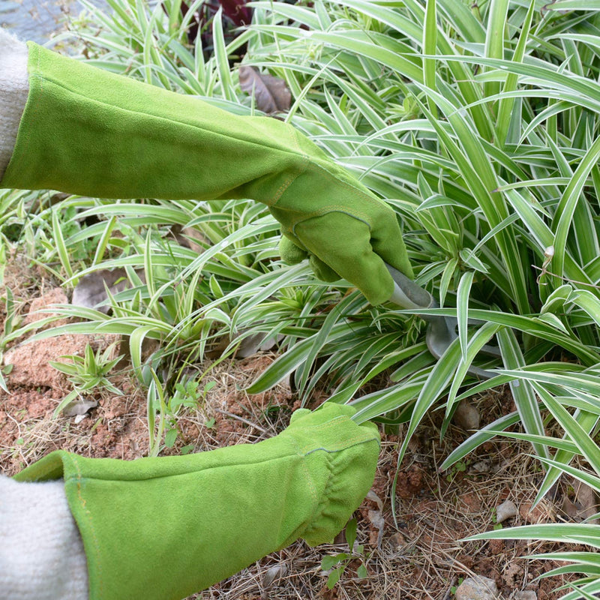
Which one's further back, the small green seedling at (87, 373) or the dead leaf on ground at (265, 90)?
dead leaf on ground
camera distance: the spot at (106, 142) less than the garden hand tool at (435, 322)?
yes
Give me the range from the camera to the spot at (493, 29). Answer in inches. Just the number.
32.3
Can you tell how far the spot at (382, 79) is from the camera? Answer in inches. Just the number.
39.8
Camera-to-spot at (577, 90) range? Answer in inches. Just the number.
30.6
How far apart, point to point, are the spot at (493, 29) and the dead leaf on ground at (265, 90)? Answer in inches. Just the number.
13.8
